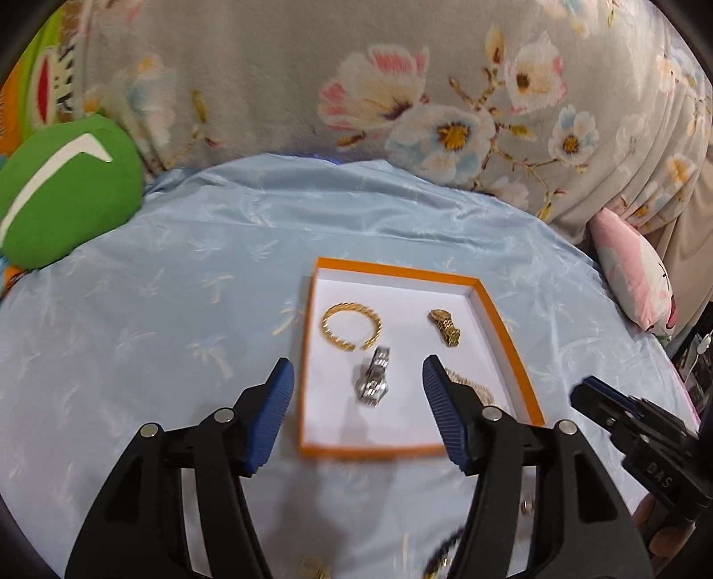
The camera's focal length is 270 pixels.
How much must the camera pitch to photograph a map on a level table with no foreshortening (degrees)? 50 deg
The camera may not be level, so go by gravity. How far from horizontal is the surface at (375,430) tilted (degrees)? 1 deg
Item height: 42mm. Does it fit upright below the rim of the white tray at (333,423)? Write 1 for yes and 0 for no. 0
